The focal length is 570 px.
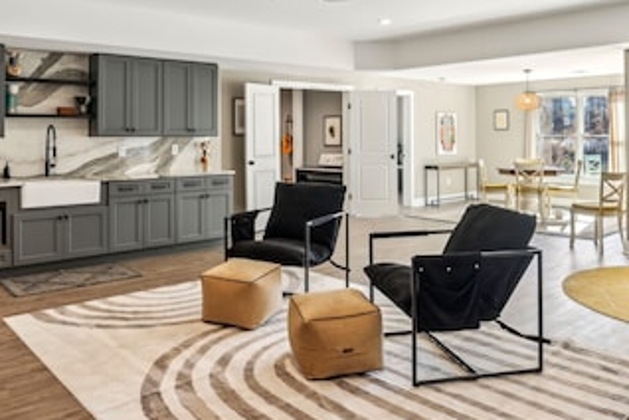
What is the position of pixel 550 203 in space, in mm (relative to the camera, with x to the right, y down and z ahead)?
(3949, -160, 9645)

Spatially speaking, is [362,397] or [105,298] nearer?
[362,397]

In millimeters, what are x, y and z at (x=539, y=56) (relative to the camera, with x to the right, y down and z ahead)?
(2642, -1821, 6563)

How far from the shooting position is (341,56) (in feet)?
25.0

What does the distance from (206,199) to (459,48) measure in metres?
3.64

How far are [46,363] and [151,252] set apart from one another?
9.85ft

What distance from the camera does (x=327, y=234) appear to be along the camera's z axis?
4.61 meters

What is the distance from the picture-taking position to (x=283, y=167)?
1022 cm

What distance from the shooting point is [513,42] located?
6.44 meters

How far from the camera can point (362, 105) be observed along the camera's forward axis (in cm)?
856

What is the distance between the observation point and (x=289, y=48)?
6955 millimetres

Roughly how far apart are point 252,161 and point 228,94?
99 centimetres

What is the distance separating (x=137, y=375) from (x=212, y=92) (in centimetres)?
424

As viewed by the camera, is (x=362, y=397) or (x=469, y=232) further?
(x=469, y=232)

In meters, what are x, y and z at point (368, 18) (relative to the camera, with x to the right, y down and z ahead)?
(0.61, -2.17, 6.24)

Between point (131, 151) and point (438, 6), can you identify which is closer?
point (438, 6)

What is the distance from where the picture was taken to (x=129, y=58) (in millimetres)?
6036

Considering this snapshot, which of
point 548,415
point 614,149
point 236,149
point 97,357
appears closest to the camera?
point 548,415

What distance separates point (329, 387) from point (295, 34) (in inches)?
198

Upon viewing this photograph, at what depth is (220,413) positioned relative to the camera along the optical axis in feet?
9.31

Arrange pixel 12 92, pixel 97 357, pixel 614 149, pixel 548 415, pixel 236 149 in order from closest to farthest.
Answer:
pixel 548 415 → pixel 97 357 → pixel 12 92 → pixel 236 149 → pixel 614 149

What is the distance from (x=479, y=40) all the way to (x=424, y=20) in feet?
3.01

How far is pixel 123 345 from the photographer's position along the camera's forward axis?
3673 millimetres
